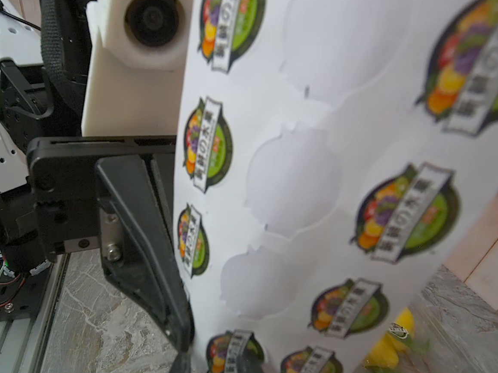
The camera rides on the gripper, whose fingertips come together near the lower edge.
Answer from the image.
The sticker at (232, 7) is located 0.095m from the end effector's fingertips.
